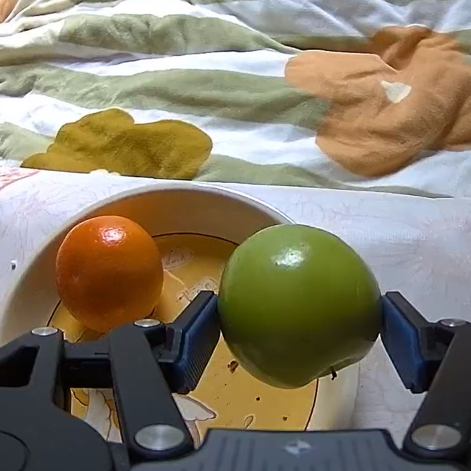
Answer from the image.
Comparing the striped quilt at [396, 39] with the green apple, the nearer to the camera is the green apple.
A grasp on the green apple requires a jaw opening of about 1.8 inches.
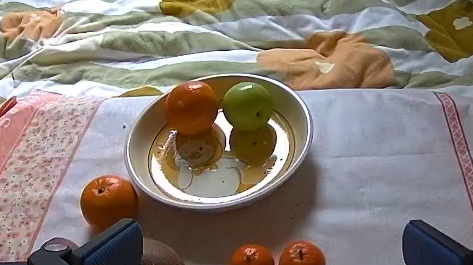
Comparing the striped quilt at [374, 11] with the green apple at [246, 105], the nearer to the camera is the green apple.
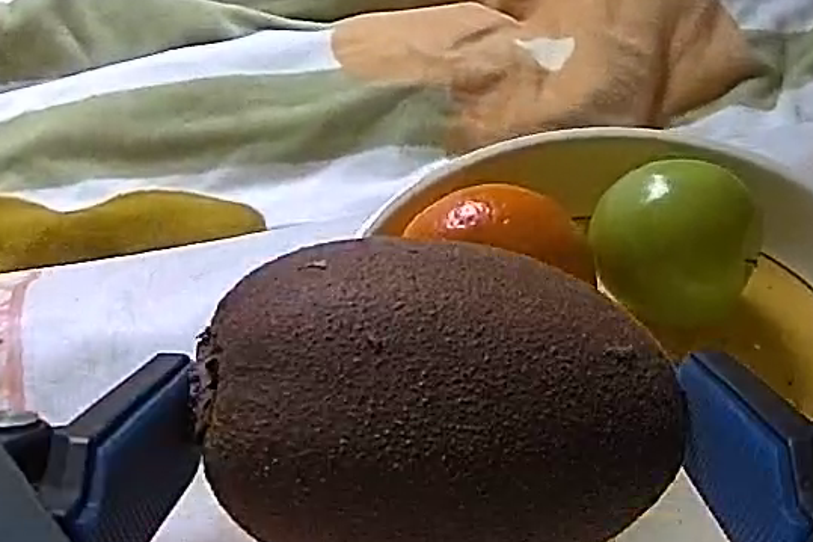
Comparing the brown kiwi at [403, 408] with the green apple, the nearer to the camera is the brown kiwi.
